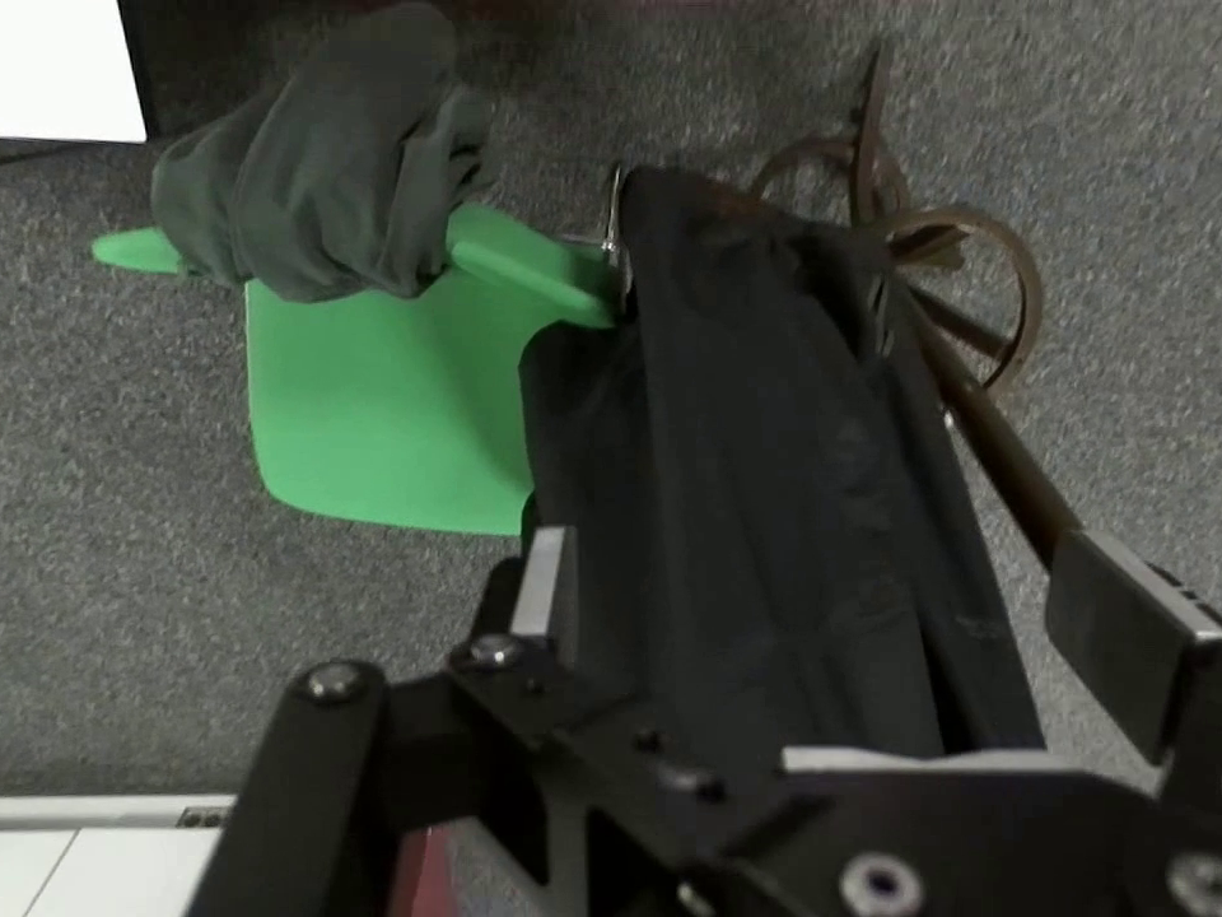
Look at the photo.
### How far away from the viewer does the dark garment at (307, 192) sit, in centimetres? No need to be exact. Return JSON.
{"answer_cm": 71}

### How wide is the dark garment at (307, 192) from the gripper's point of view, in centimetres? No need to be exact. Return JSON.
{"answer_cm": 21}

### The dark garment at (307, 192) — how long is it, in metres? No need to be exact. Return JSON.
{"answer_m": 0.29}

